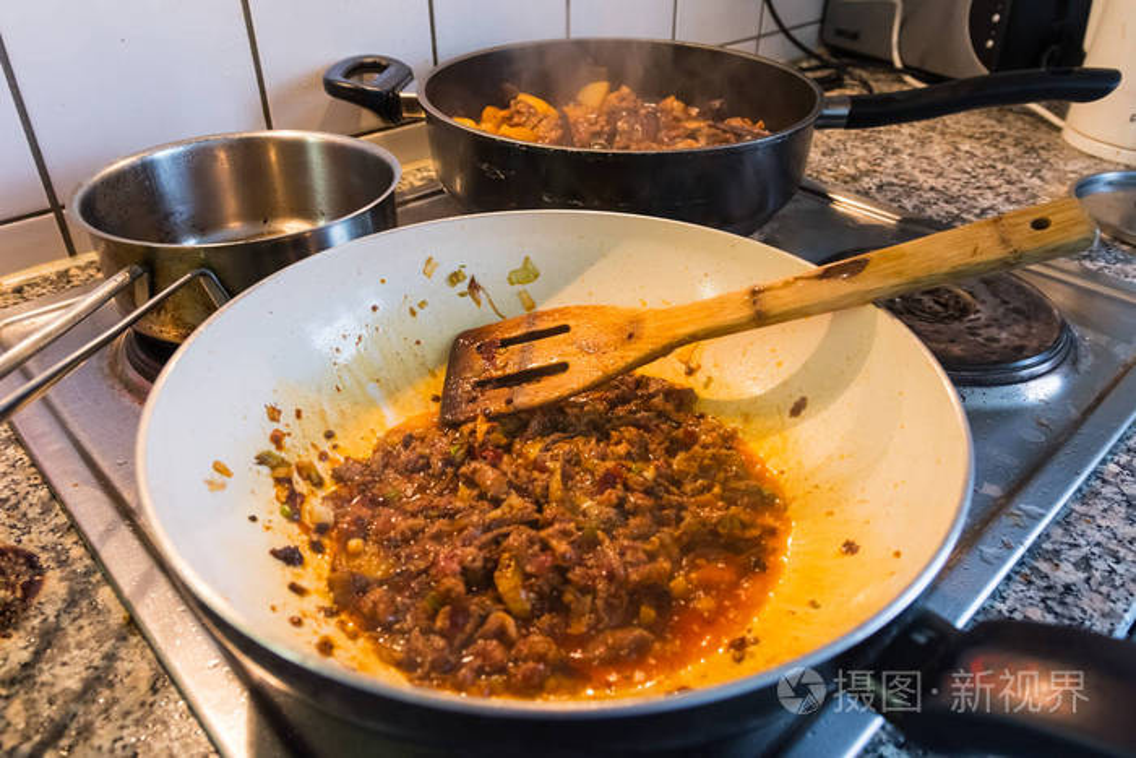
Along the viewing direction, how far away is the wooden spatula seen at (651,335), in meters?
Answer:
0.420 m.
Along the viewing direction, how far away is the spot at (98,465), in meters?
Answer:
0.395 m.
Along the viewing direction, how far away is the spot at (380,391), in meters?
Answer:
0.450 m.
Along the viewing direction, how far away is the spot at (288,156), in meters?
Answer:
0.521 m.
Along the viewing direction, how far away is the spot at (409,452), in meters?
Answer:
0.418 m.
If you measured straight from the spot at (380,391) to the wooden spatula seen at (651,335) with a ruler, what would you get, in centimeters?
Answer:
12.9 cm.
